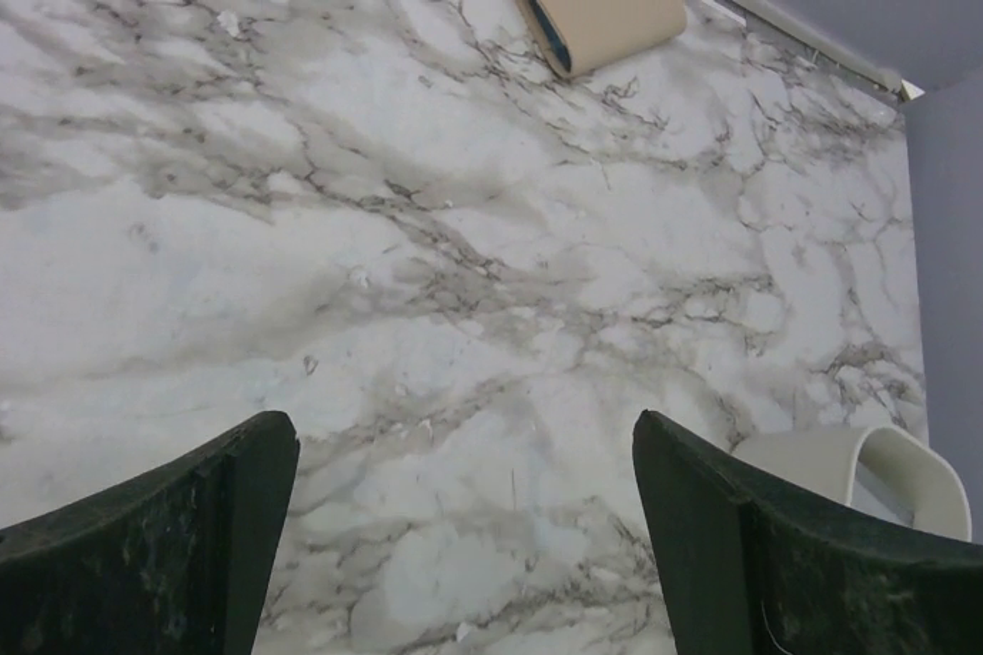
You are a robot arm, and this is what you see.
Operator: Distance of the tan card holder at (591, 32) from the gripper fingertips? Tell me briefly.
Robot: About 28.0 cm from the tan card holder at (591, 32).
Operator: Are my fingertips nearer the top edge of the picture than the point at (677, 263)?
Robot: No.
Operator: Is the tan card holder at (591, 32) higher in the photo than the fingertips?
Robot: Yes.
